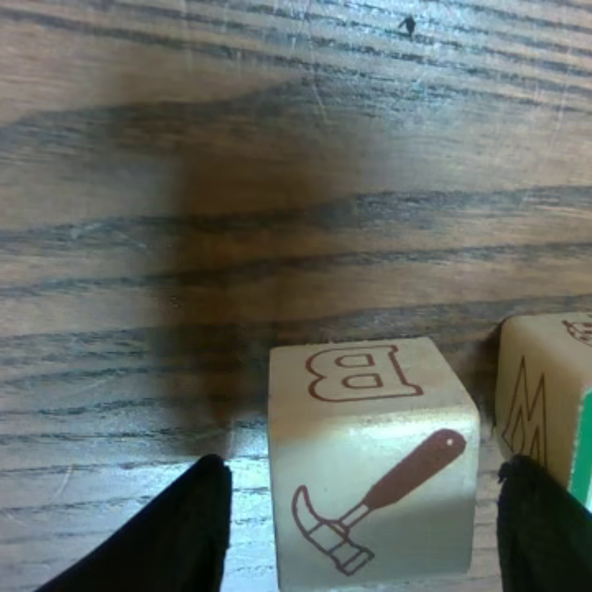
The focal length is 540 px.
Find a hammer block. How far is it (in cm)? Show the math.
Pixel: (374, 411)
Endpoints: (270, 470), (476, 456)
Apparent size = sqrt((476 - 270)^2 + (470 - 456)^2) = 206 px
True size ≈ 2.9 cm
Distance = focal length * true size / apparent size = 540 * 2.9 / 206 = 7.6 cm
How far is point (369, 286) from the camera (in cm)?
10.1
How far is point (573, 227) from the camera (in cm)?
10.3
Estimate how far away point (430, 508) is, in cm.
7.8
